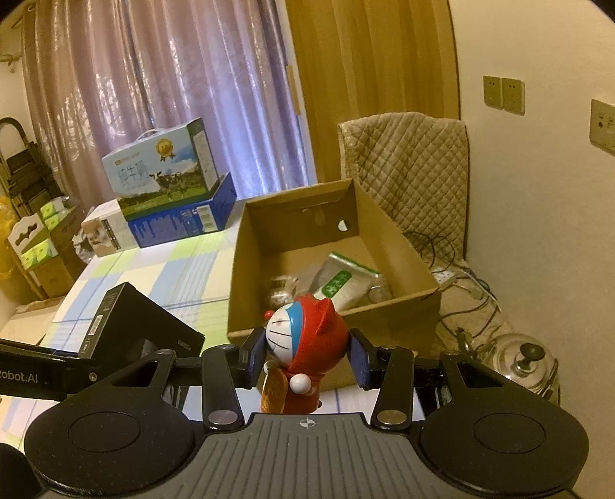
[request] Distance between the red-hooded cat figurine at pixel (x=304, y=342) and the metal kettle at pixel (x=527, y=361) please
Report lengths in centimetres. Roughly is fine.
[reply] 53
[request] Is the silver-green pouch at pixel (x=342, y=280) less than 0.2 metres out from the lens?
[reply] nope
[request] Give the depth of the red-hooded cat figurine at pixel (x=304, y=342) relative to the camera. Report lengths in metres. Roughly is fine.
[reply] 0.12
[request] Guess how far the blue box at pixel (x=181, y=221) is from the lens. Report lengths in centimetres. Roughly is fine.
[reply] 71
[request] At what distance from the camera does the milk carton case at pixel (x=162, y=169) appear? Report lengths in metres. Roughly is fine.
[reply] 0.63
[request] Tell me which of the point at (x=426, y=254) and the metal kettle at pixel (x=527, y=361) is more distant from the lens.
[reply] point at (x=426, y=254)
